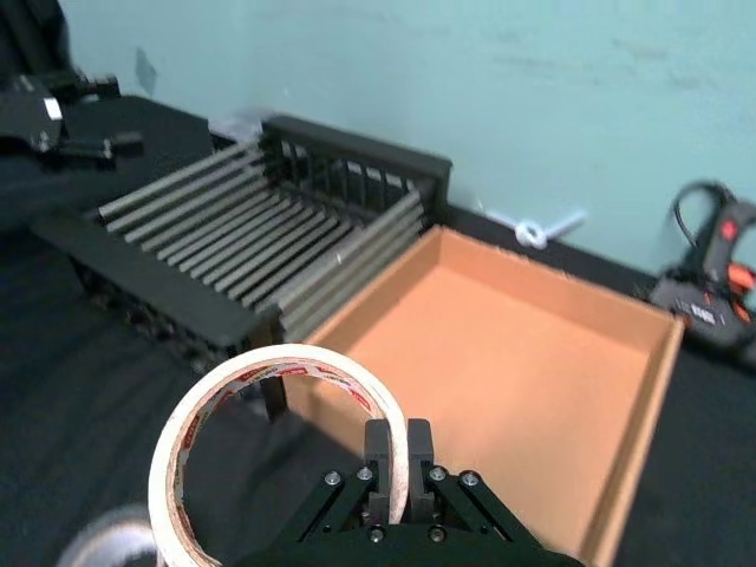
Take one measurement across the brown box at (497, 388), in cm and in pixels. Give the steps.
Physical size ≈ 20.4 cm
Opposite edges: (327, 322), (649, 447)
Size in the image = √((649 − 327)² + (447 − 322)²) = 345 px
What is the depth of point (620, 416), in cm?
30.8
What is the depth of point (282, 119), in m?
0.485
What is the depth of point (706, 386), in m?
0.327
